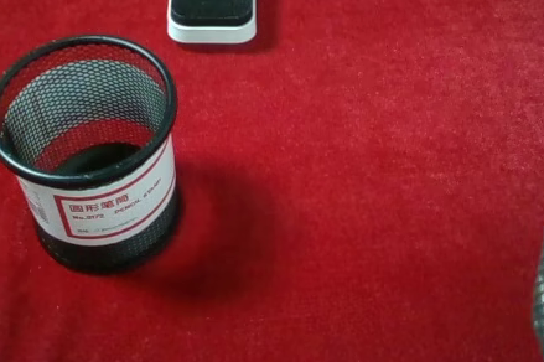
end effector tip to the cup at 84,153 distance:
34 cm
